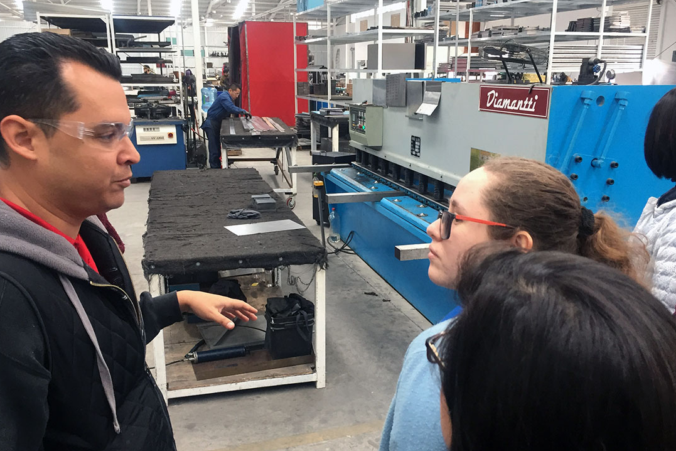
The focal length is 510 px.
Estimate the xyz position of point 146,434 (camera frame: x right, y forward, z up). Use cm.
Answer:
(-38, 103, -42)

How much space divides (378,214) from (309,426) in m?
1.70

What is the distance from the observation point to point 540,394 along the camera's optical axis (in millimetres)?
450

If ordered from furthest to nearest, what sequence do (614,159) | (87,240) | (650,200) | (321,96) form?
(321,96) > (614,159) > (650,200) > (87,240)

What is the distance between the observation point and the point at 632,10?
30.0ft

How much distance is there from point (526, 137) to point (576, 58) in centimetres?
377

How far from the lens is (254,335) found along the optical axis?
2810 mm

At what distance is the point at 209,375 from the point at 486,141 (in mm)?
1758

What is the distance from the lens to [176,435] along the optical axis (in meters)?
2.24

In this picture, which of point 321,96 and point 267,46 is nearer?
point 321,96

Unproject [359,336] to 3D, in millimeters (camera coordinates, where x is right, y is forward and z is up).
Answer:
(131, 3116, -681)

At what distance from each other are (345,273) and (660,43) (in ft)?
27.3

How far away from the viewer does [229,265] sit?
2.24m

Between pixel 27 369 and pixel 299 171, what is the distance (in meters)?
3.34

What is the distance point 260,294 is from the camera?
336 cm

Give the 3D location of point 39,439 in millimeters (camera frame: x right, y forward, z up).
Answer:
(-455, 787, -325)

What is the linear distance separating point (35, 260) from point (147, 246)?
1559mm

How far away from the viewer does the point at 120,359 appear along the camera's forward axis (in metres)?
0.98

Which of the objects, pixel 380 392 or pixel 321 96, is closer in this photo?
pixel 380 392

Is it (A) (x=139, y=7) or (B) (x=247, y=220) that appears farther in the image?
(A) (x=139, y=7)

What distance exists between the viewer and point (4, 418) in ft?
2.42

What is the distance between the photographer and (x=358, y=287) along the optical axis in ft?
12.5

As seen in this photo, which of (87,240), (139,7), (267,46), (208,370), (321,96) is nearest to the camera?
(87,240)
